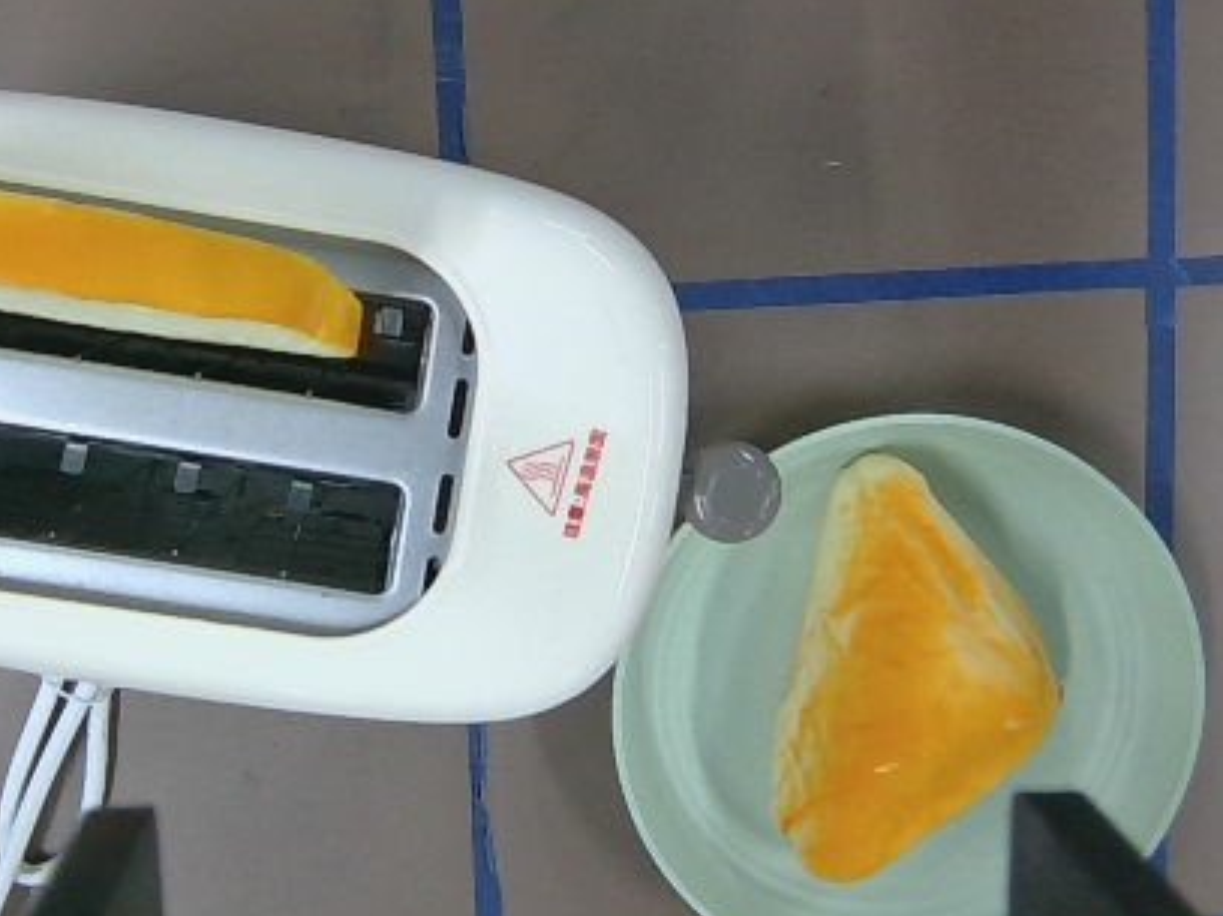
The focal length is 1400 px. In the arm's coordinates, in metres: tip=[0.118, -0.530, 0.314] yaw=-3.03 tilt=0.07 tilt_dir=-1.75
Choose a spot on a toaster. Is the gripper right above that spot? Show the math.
Toaster: pixel (196, 400)
Spot straight below the gripper: (515, 552)
Offset right in the image ≈ -0.070 m
Offset up in the image ≈ 0.036 m
Image right, in the arm's axes = (cos(yaw), sin(yaw)) = (cos(-3.03), sin(-3.03)) = (-0.994, -0.111)
Image up, in the arm's axes = (-sin(yaw), cos(yaw)) = (0.111, -0.994)
Move = offset right × image right + offset up × image up = -0.070 × (-0.994, -0.111) + 0.036 × (0.111, -0.994) = (0.074, -0.028) m
Goal = tip + move = (0.118, -0.530) + (0.074, -0.028) = (0.192, -0.558) m
Distance to move = √(0.074² + (-0.028)²) = 0.079 m
Lined up (within 0.02 m)? 0.079 ≥ 0.02, so no
